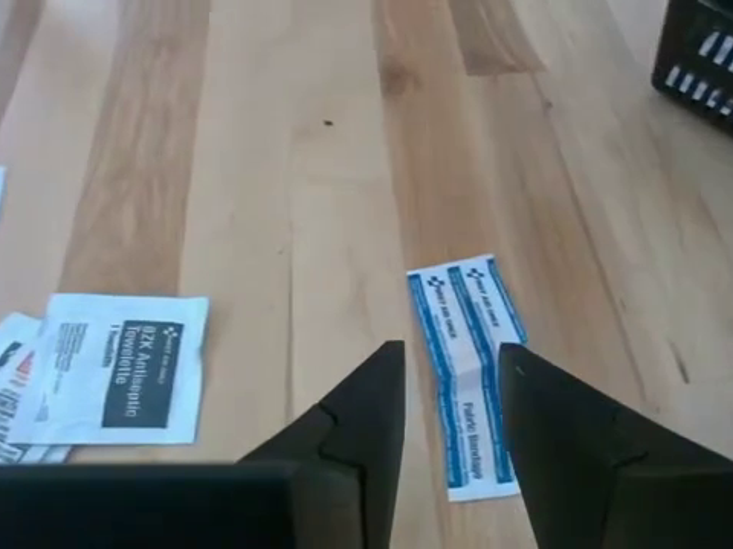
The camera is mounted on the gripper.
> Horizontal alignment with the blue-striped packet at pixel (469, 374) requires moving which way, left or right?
Right, I think.
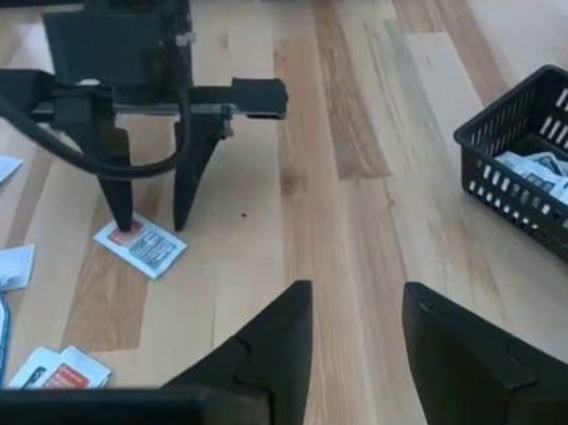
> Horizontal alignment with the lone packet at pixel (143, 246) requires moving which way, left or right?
Left, I think.
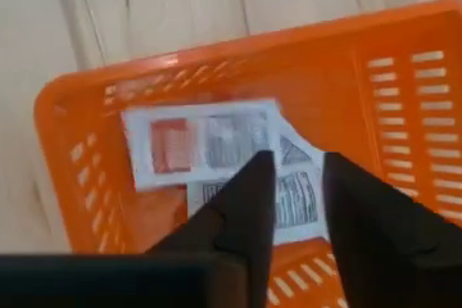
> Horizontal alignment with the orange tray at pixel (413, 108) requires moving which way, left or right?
Right, I think.
